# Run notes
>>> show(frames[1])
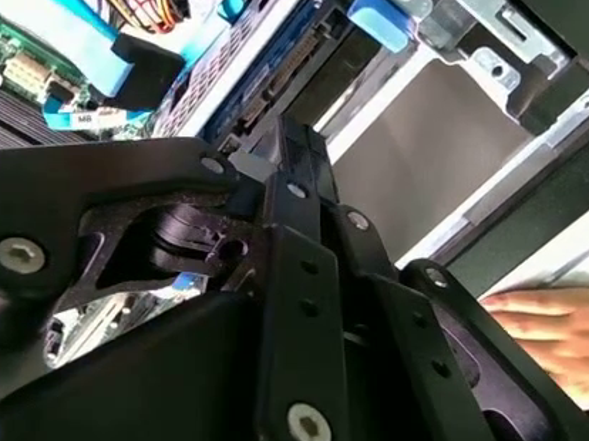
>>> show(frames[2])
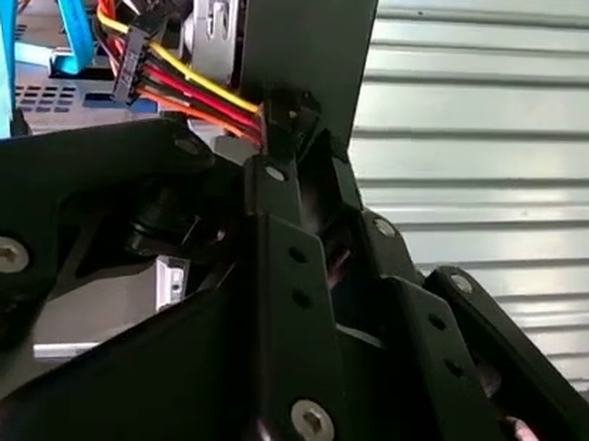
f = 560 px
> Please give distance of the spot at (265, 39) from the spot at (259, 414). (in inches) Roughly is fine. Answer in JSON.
{"value_in": 4}
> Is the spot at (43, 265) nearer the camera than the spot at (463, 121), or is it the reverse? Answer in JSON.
{"value": "spot at (43, 265)"}
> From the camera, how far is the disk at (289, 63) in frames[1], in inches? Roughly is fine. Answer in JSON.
{"value_in": 6}
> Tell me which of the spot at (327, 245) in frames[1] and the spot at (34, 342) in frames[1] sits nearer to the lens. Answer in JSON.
{"value": "spot at (34, 342) in frames[1]"}
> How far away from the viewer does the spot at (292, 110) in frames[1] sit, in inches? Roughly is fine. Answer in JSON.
{"value_in": 7}
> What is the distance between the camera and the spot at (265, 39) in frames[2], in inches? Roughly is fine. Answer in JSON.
{"value_in": 6}
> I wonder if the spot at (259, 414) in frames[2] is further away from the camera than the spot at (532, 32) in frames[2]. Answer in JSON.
{"value": false}
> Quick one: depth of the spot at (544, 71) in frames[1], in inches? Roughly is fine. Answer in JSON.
{"value_in": 6}
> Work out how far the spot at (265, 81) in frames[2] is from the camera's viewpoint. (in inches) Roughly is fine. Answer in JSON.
{"value_in": 6}
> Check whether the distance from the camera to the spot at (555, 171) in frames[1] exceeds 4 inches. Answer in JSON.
{"value": true}
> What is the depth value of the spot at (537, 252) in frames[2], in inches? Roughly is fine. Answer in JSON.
{"value_in": 19}
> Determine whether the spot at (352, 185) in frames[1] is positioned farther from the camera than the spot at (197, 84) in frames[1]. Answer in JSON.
{"value": true}
